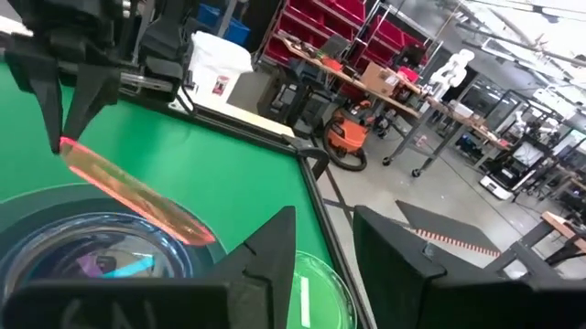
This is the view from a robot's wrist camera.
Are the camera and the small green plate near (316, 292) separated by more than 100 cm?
no

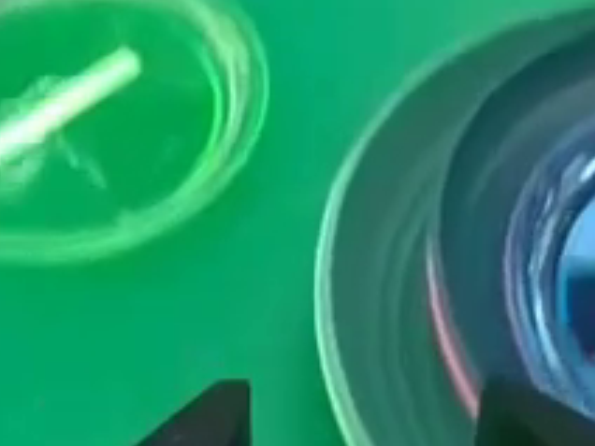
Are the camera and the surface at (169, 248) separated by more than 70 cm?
no

